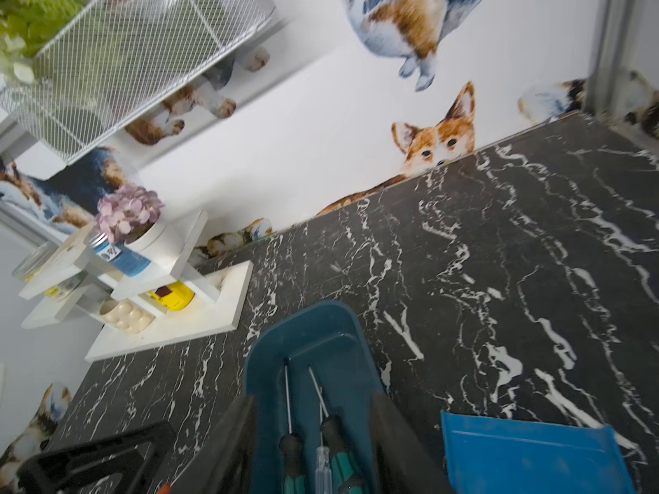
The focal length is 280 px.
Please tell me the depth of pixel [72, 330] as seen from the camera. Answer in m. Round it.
0.71

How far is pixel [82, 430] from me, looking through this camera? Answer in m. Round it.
0.53

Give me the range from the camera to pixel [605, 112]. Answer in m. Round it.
0.50

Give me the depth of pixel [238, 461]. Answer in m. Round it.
0.07

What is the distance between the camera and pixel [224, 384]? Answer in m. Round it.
0.45

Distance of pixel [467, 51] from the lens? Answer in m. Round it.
0.47

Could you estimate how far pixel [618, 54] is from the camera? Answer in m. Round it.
0.45

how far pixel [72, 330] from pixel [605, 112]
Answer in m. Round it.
1.26

